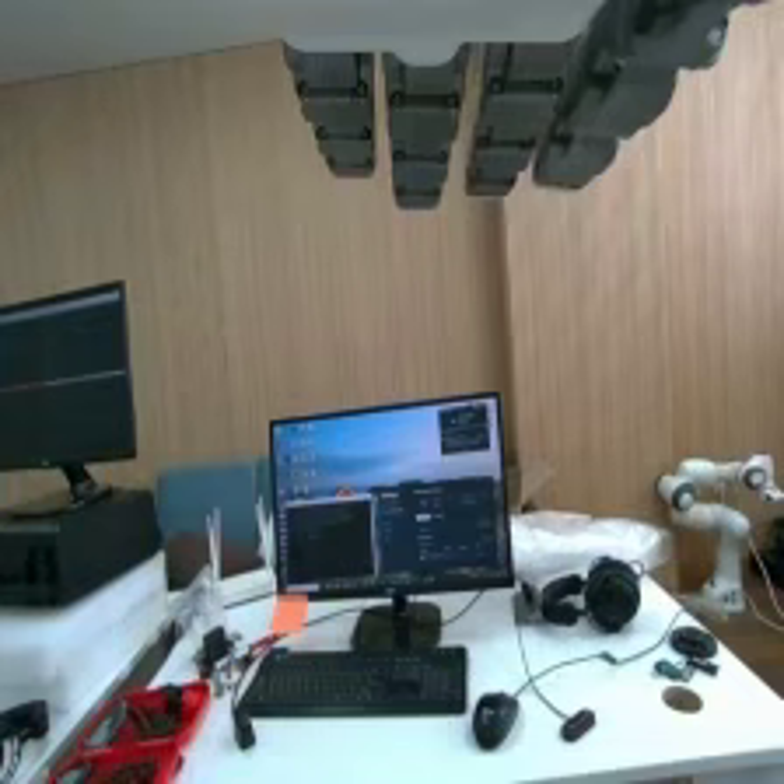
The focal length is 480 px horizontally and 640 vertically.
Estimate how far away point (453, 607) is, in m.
1.178
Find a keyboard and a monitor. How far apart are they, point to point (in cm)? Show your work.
Keyboard: pixel (355, 684), depth ≈ 93.2 cm
Monitor: pixel (390, 498), depth ≈ 109.1 cm
Offset across the image ≈ 25.6 cm
Depth offset = 109.1 − 93.2 = 15.9 cm
Total distance = √(offset across the image² + depth offset²) = √(25.6² + 15.9²) = 30.1 cm
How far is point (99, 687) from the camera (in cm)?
106.8
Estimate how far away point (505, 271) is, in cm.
253.3
